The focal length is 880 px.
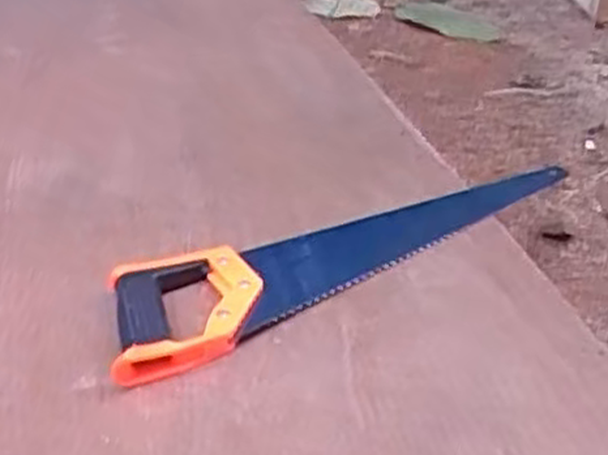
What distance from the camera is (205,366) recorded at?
60.0 centimetres

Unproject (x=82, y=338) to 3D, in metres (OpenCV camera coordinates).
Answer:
(-0.160, 0.080, 0.637)

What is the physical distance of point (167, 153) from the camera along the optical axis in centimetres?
90.6

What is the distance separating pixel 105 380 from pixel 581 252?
51.7 cm

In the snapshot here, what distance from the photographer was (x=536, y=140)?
1103mm

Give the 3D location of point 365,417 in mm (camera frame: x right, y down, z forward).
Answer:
(39, 120, 551)

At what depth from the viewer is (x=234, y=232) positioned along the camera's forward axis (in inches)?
29.88

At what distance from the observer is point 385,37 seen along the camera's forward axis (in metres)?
1.451

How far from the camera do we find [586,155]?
1063 mm

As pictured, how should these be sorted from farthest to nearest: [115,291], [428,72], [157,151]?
[428,72] > [157,151] > [115,291]

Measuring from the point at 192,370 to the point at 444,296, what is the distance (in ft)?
0.648

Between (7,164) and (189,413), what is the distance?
430 mm

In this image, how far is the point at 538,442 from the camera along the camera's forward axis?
526 mm

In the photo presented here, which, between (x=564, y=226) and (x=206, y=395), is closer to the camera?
(x=206, y=395)

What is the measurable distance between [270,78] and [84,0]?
0.440 meters

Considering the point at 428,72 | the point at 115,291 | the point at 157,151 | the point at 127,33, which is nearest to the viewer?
the point at 115,291

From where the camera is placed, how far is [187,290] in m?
0.681

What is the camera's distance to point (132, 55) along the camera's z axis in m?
1.145

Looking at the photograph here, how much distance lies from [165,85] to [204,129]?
124mm

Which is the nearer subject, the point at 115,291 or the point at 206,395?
the point at 206,395

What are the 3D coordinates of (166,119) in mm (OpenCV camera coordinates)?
(-149, -117, 962)

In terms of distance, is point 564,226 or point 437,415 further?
point 564,226

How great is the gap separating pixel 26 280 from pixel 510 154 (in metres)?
0.639
